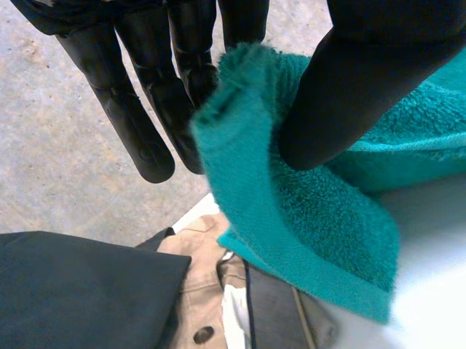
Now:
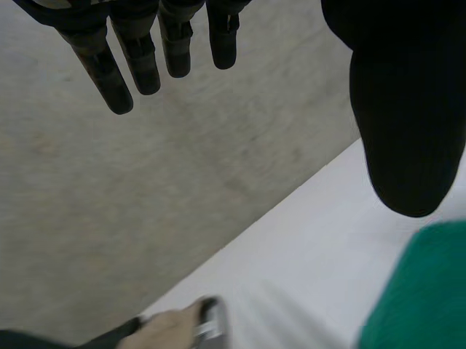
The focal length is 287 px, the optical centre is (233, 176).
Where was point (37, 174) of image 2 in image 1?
[33, 88]
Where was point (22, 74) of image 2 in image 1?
out of view
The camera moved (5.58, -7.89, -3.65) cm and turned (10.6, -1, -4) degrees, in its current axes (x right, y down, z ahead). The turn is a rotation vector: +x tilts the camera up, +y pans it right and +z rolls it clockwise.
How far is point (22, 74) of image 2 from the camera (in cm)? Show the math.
Match in image 1: out of view, so can't triangulate
Depth by eye ≈ 55.6 cm
